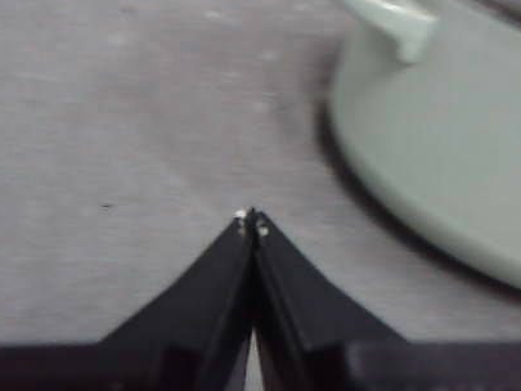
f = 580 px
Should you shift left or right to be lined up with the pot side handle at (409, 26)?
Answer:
right
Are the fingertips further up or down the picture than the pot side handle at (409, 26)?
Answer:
down
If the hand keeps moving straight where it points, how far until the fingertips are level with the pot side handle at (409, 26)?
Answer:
about 152 mm
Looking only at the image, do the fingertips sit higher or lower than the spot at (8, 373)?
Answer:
higher
